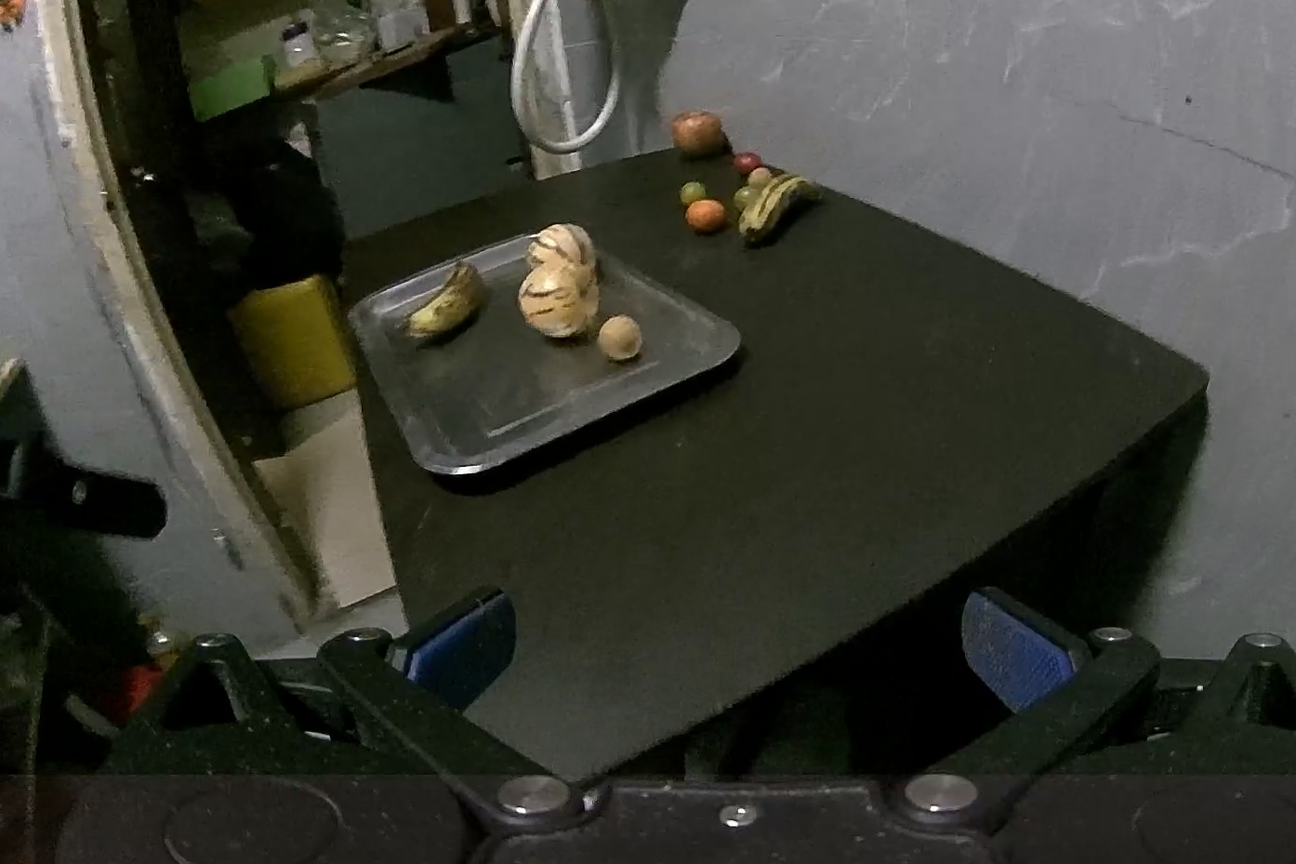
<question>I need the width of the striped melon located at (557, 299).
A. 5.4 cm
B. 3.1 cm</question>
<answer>A</answer>
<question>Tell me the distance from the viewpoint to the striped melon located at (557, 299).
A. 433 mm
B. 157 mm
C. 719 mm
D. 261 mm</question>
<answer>A</answer>
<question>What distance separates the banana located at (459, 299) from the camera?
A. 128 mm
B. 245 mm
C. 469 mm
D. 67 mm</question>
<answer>C</answer>
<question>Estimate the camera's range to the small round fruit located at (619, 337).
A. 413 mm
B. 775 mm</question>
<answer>A</answer>
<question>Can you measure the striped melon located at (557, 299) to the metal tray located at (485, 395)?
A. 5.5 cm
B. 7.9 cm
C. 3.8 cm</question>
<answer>B</answer>
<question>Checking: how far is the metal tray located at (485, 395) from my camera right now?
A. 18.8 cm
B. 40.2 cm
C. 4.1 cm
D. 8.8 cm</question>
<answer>B</answer>
